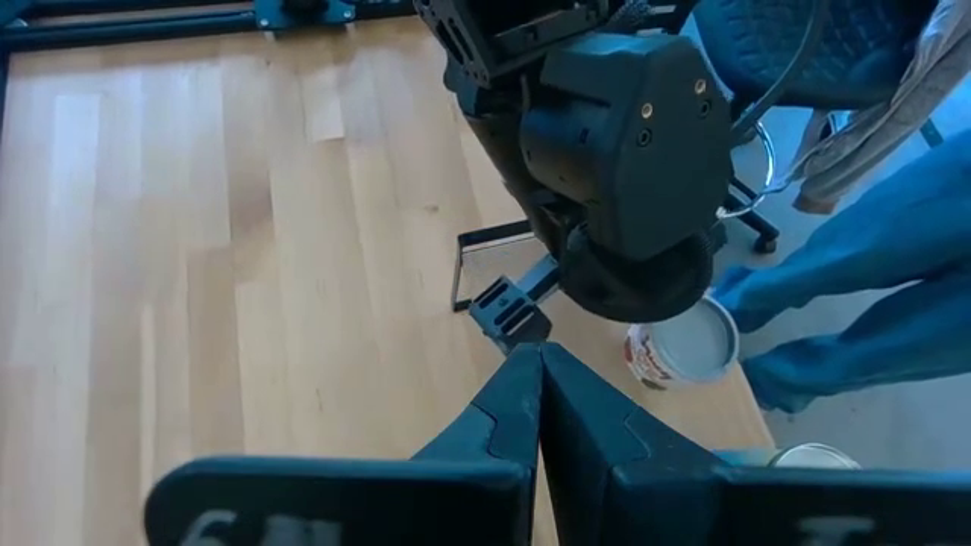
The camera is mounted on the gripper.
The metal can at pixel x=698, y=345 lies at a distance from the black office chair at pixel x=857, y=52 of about 98.1 centimetres.
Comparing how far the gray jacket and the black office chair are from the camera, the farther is the gray jacket.
